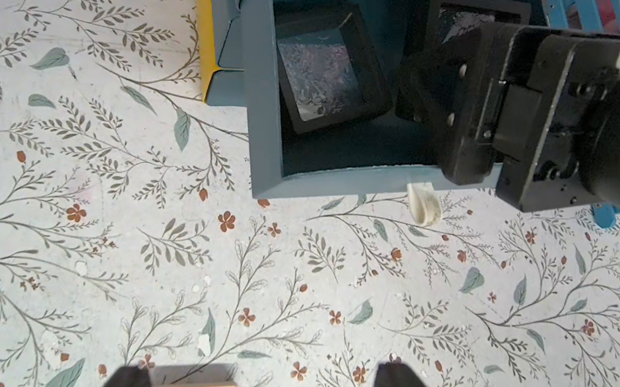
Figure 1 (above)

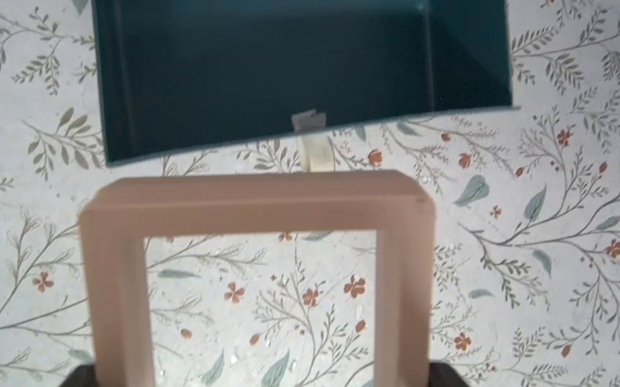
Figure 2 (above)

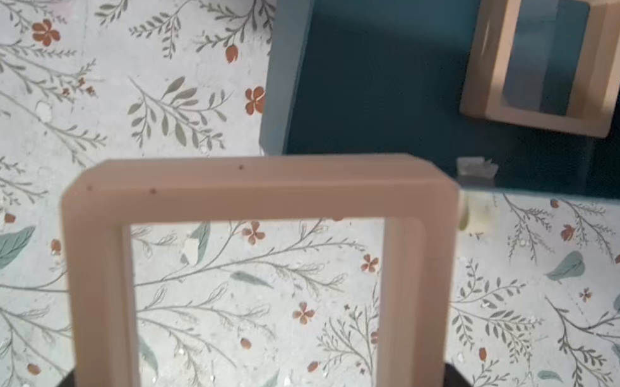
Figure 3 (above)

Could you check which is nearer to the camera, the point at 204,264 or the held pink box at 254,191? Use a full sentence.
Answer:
Of the point at 204,264 and the held pink box at 254,191, the lower depth value goes to the held pink box at 254,191.
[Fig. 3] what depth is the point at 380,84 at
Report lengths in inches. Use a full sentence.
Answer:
The range from the camera to the point at 380,84 is 7.9 in.
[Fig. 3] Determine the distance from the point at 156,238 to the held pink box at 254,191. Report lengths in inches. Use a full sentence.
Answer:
In the real scene, the point at 156,238 and the held pink box at 254,191 are separated by 8.4 in, point to point.
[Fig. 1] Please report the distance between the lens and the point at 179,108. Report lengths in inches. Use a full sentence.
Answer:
The point at 179,108 has a depth from the camera of 15.1 in.
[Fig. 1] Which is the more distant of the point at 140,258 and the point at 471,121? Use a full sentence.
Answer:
Of the point at 140,258 and the point at 471,121, the one sitting further away is the point at 140,258.
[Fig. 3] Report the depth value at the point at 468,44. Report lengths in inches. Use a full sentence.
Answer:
The estimated depth of the point at 468,44 from the camera is 8.2 in.
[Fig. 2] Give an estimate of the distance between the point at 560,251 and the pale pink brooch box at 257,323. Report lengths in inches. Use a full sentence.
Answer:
Between the point at 560,251 and the pale pink brooch box at 257,323, the distance is 10.1 in.
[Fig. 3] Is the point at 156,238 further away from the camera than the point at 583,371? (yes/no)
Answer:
No.
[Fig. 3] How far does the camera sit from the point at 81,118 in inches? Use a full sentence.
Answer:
Relative to the camera, the point at 81,118 sits at a depth of 9.2 in.
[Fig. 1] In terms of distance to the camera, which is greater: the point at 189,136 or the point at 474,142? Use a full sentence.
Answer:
In terms of distance to the camera, between the point at 189,136 and the point at 474,142 the larger belongs to the point at 189,136.
